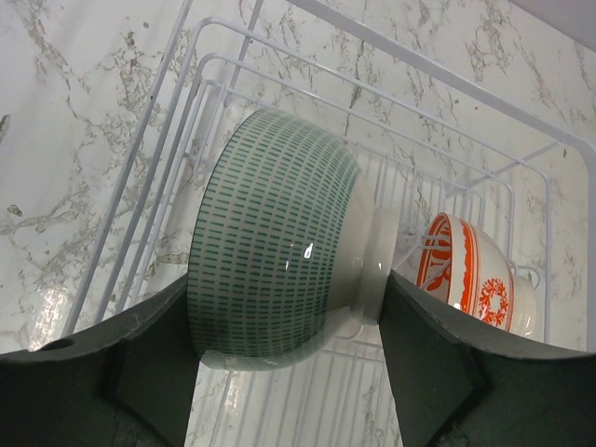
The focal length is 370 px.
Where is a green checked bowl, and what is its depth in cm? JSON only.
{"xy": [291, 255], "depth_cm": 11.3}
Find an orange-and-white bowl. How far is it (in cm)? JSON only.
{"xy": [475, 283], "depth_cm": 19.3}
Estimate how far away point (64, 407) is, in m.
0.056
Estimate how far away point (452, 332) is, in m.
0.080
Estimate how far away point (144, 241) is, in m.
0.257
